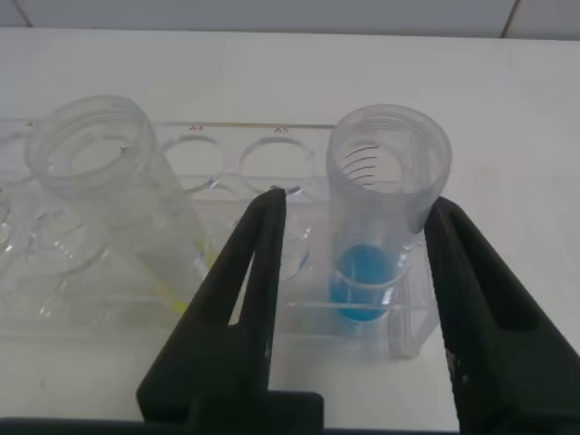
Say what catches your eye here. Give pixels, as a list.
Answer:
- clear tube rack (82, 259)
- blue-pigment tube (384, 207)

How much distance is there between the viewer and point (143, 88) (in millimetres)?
299

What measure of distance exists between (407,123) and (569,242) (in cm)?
16.9

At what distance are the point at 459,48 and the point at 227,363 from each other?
317 millimetres

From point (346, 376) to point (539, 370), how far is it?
0.118m

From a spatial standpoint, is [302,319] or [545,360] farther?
[302,319]

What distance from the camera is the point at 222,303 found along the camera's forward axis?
0.095 m

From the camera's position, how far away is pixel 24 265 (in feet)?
0.705

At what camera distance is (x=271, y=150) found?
0.260 meters

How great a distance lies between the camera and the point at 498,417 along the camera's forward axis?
71 millimetres

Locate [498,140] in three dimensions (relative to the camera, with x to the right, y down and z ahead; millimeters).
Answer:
(140, -52, 252)

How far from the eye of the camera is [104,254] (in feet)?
0.704

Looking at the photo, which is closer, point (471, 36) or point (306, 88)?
point (306, 88)

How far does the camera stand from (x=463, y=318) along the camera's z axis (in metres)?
0.092

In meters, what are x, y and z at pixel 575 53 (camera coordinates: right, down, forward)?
(0.230, -0.132, 0.296)

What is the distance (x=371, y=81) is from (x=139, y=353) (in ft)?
0.771

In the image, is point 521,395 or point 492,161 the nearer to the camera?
point 521,395

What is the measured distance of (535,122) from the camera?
259mm
